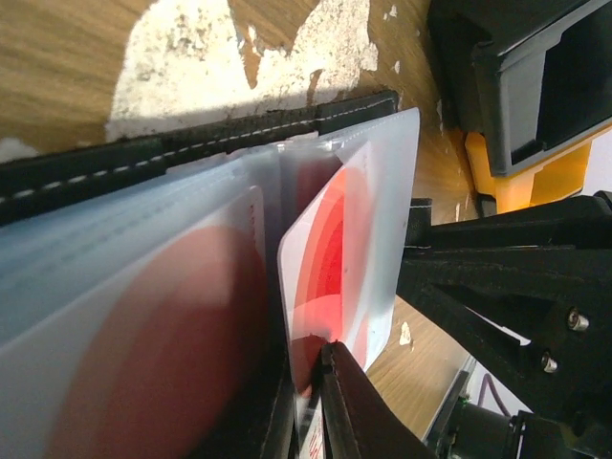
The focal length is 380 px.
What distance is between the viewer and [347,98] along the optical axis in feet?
0.355

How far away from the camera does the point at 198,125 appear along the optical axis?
65 mm

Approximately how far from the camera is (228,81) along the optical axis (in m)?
0.069

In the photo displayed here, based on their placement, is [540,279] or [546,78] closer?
[540,279]

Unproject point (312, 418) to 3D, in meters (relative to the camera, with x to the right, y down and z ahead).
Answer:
(0.002, 0.046, 0.093)

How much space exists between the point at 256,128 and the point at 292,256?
0.085ft

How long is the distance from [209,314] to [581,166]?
351 mm

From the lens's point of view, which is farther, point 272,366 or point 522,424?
point 522,424

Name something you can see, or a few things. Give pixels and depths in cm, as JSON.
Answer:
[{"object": "red-and-white credit card", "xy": [349, 259], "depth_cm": 9.8}]

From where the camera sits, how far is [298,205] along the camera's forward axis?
0.079 metres

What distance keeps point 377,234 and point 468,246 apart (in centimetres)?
6.0

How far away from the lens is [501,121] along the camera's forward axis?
0.166 metres

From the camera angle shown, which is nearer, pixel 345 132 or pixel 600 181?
pixel 345 132

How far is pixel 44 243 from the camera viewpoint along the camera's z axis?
0.134 feet

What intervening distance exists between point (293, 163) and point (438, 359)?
1.036 feet

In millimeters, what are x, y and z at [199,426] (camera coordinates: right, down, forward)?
(-19, 35, 67)

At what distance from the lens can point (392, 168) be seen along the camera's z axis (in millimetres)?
110

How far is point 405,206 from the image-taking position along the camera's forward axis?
12.8 centimetres
